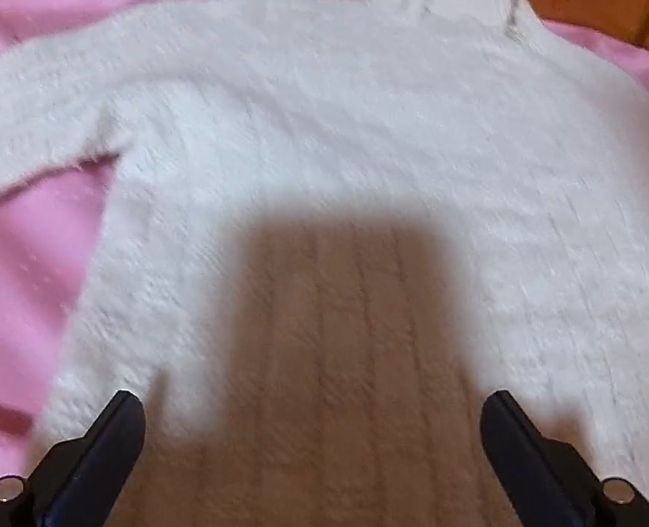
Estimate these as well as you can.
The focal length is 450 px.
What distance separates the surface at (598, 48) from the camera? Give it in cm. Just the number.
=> 39
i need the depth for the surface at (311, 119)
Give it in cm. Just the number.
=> 20
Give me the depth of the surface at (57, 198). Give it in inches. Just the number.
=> 7
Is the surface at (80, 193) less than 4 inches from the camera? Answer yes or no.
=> No.
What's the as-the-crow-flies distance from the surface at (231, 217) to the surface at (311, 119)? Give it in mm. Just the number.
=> 67
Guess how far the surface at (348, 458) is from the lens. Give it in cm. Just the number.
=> 12
